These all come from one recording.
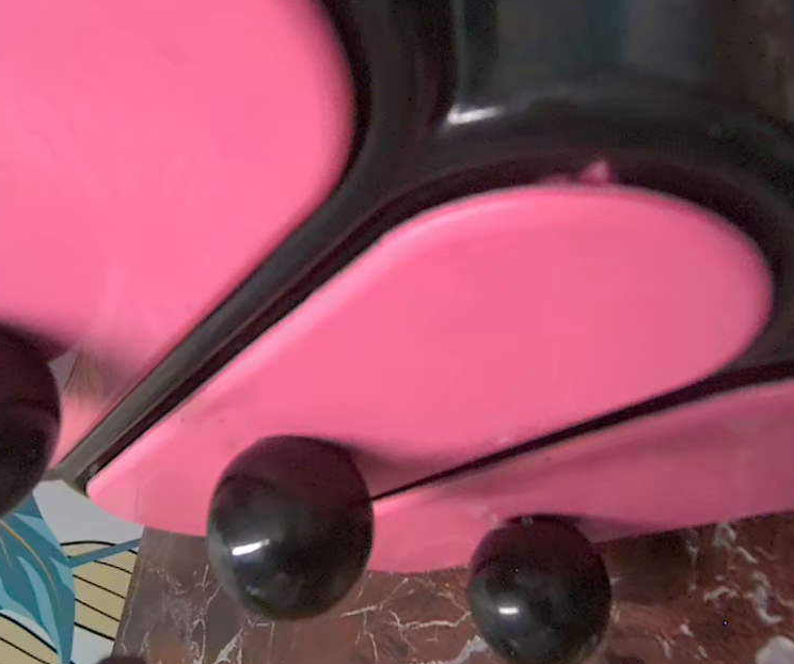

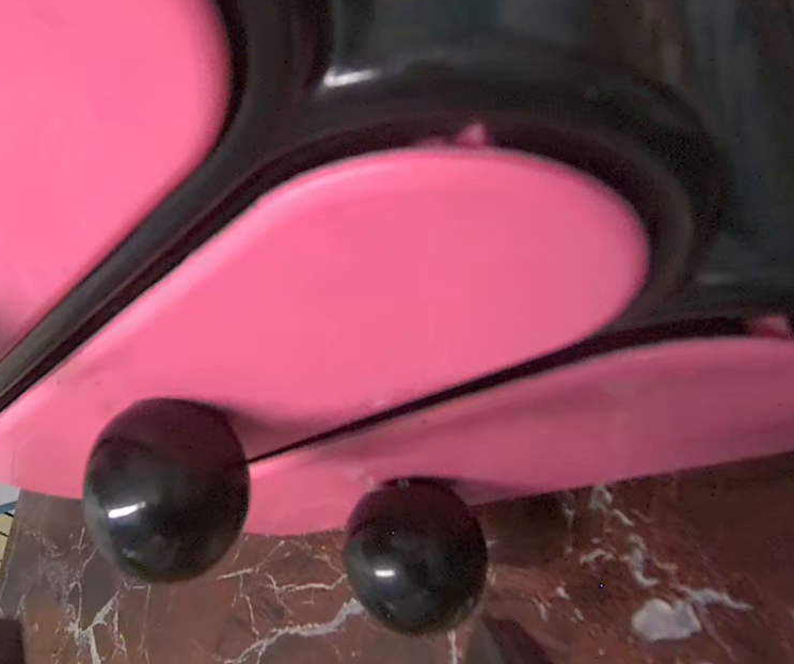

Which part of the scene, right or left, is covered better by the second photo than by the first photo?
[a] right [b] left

[a] right

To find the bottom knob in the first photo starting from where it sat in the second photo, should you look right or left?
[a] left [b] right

[b] right

